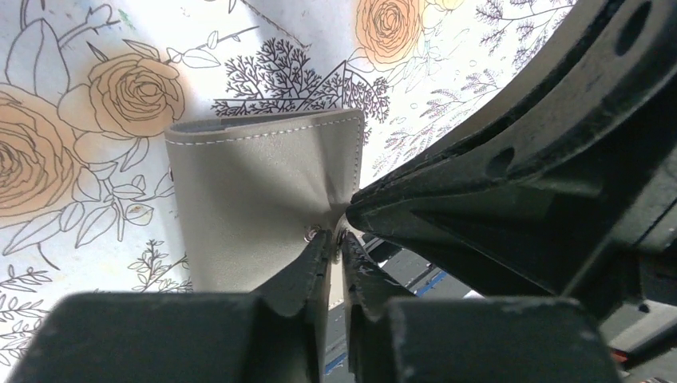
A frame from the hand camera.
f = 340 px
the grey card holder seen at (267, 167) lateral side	Left.
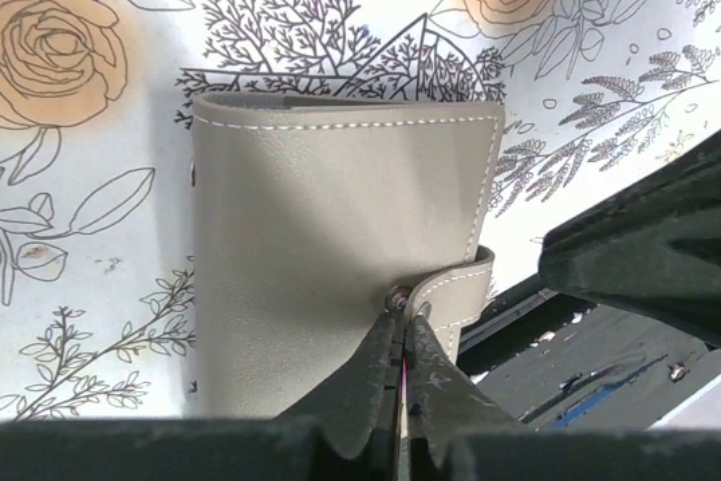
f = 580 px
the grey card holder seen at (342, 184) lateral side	Left.
